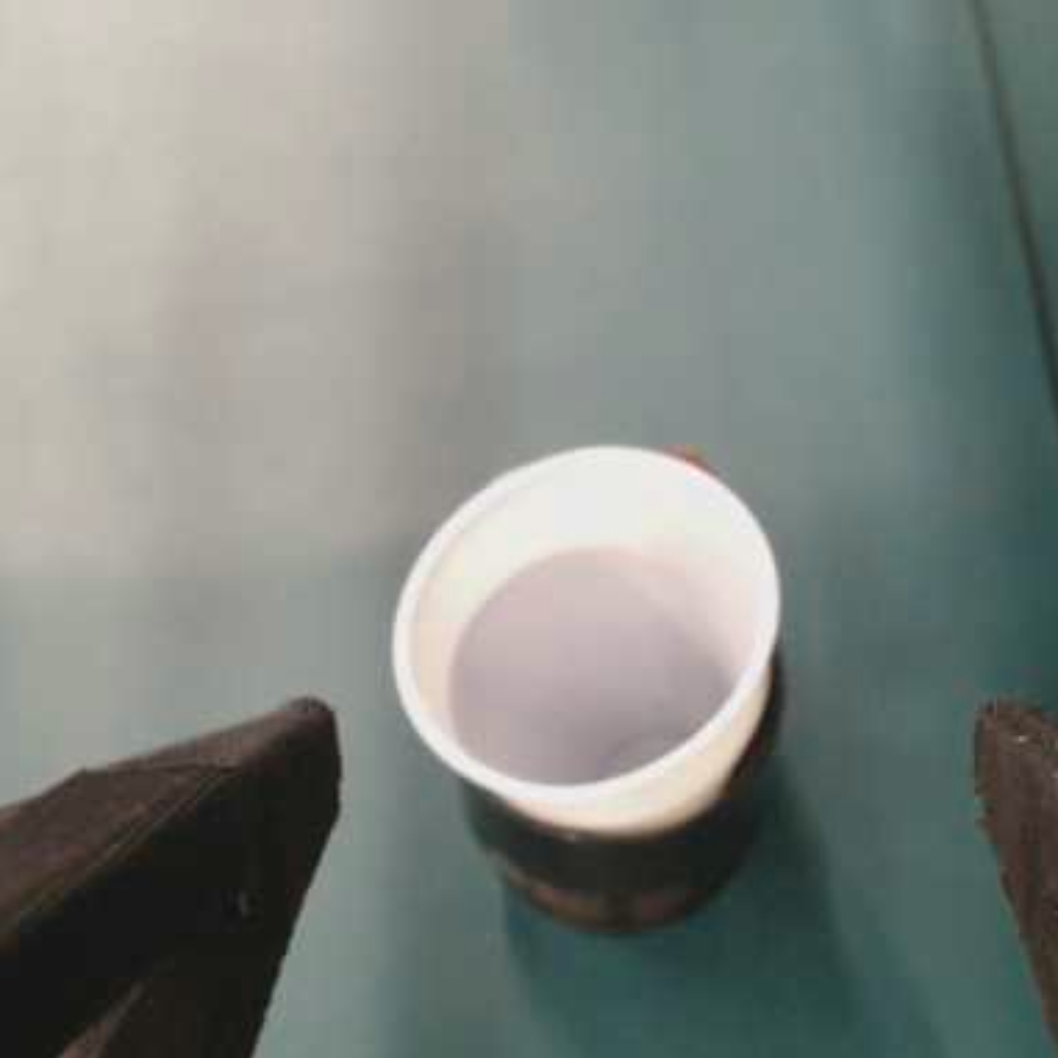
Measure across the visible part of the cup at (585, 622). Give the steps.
Real size: about 10.7 cm
Edges: (585, 448), (585, 923)
Size in the image = 923 - 448 = 475 px
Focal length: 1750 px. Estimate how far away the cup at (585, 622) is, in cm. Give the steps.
Depth = focal length * real size / size in the image = 1750 * 10.7 / 475 = 39.4 cm
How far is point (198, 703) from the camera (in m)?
0.431
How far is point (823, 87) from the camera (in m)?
0.530
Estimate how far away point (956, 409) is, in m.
0.477
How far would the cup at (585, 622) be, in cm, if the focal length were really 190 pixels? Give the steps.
Depth = focal length * real size / size in the image = 190 * 10.7 / 475 = 4.3 cm
